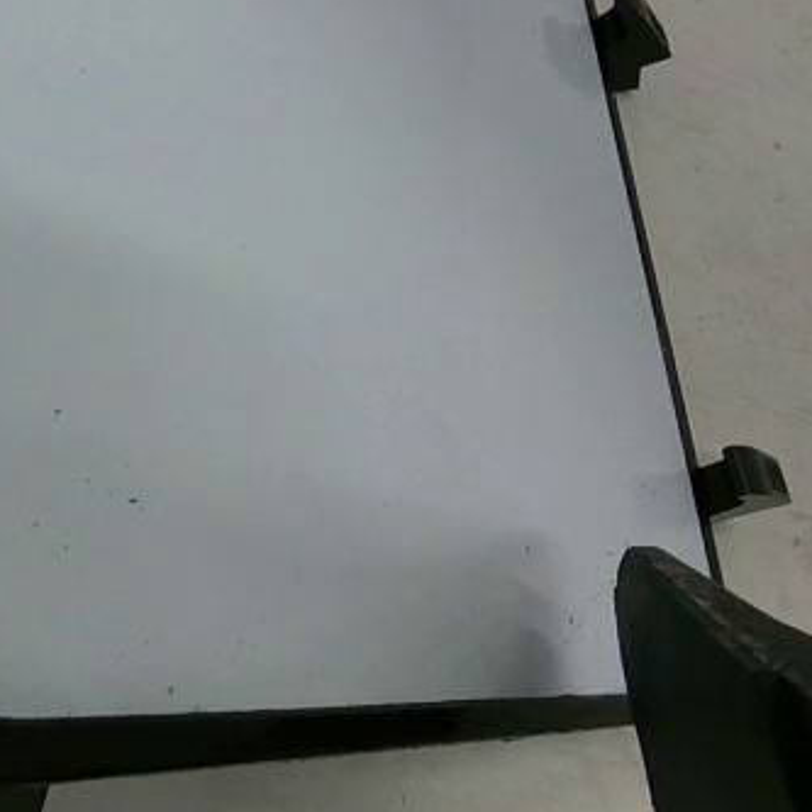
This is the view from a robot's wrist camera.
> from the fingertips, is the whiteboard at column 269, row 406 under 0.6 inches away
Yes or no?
no
